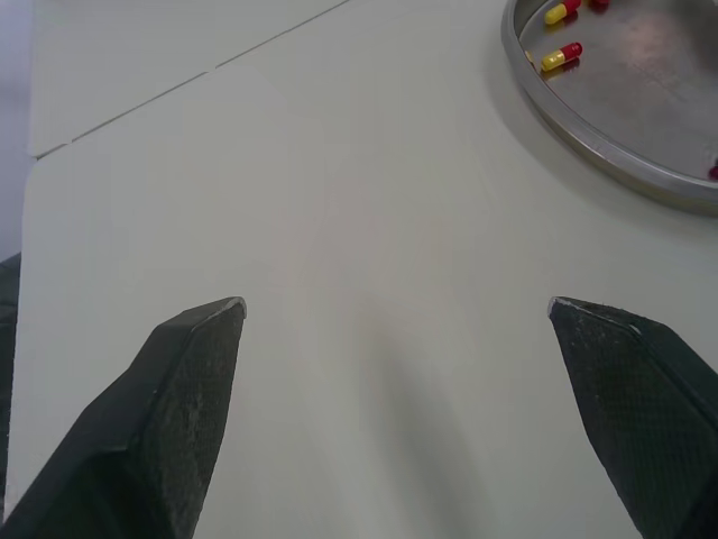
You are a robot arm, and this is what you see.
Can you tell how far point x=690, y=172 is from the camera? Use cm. 18.5 cm.
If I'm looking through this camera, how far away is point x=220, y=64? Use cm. 31.6 cm.
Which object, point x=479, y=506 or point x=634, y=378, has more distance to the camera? Point x=479, y=506.
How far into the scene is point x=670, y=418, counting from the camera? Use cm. 6.3 cm.
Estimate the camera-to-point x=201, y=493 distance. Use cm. 7.3 cm.
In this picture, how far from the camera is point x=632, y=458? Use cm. 7.3 cm.
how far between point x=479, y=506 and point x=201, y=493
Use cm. 11.1 cm.
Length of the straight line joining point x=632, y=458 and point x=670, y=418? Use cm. 1.4 cm.
